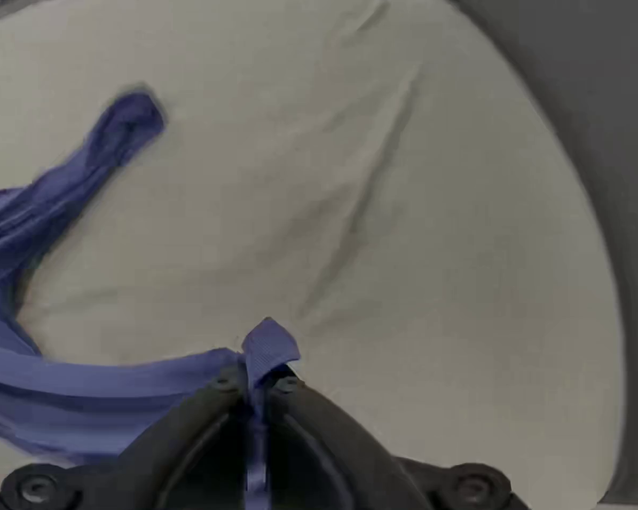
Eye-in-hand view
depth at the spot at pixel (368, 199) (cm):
34.7
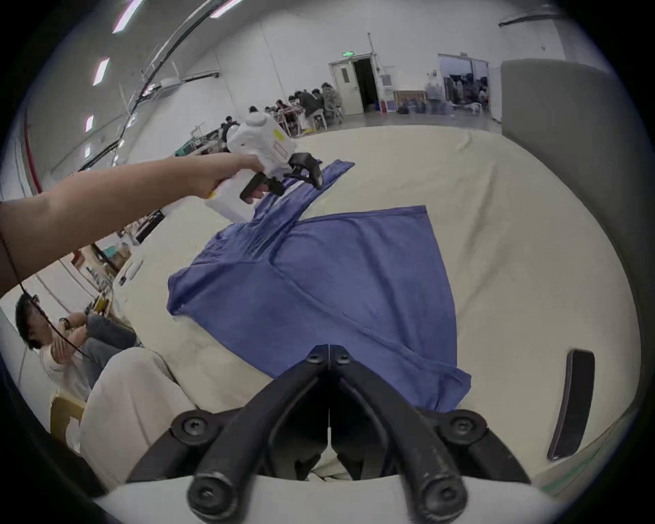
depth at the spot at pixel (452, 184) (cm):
38.4
